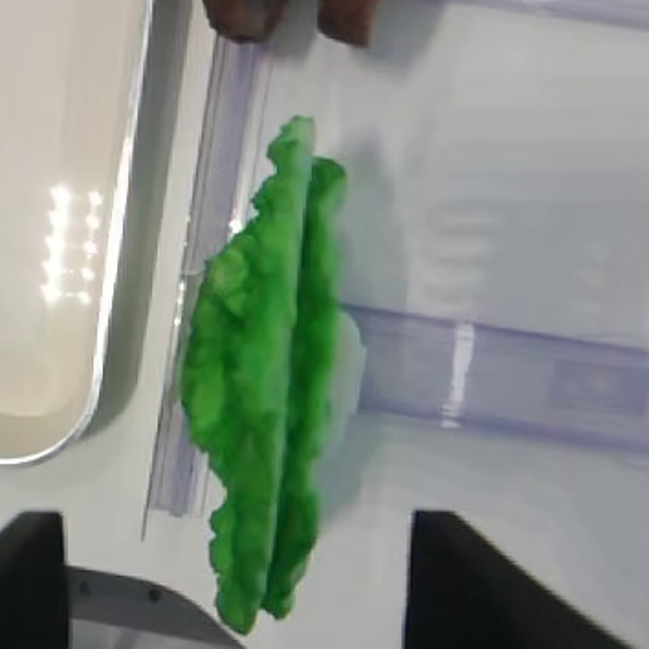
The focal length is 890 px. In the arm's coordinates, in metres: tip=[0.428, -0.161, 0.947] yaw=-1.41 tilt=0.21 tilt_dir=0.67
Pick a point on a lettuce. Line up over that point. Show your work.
Lettuce: at (268, 387)
Spot straight below the gripper: (257, 480)
Error right in the picture ~ 0.002 m
Error up in the picture ~ 0.017 m
Picture right, in the arm's axes = (cos(yaw), sin(yaw)) = (cos(-1.41), sin(-1.41)) = (0.160, -0.987)
Picture up, in the arm's axes = (-sin(yaw), cos(yaw)) = (0.987, 0.160)
Move = error right * picture right + error up * picture up = 0.002 * (0.160, -0.987) + 0.017 * (0.987, 0.160) = (0.017, 0.001) m
Goal = tip + move = (0.428, -0.161) + (0.017, 0.001) = (0.445, -0.160) m
Length of the move = sqrt(0.017**2 + 0.001**2) = 0.017 m
Already lined up (within 0.02 m)? 0.017 < 0.02, so yes
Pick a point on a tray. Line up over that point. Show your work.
Tray: at (13, 250)
Spot straight below the gripper: (257, 480)
Error right in the picture ~ -0.089 m
Error up in the picture ~ 0.035 m
Picture right, in the arm's axes = (cos(yaw), sin(yaw)) = (cos(-1.41), sin(-1.41)) = (0.160, -0.987)
Picture up, in the arm's axes = (-sin(yaw), cos(yaw)) = (0.987, 0.160)
Move = error right * picture right + error up * picture up = -0.089 * (0.160, -0.987) + 0.035 * (0.987, 0.160) = (0.020, 0.093) m
Goal = tip + move = (0.428, -0.161) + (0.020, 0.093) = (0.448, -0.068) m
Length of the move = sqrt(0.020**2 + 0.093**2) = 0.095 m
Already lined up (within 0.02 m)? 0.095 >= 0.02, so no
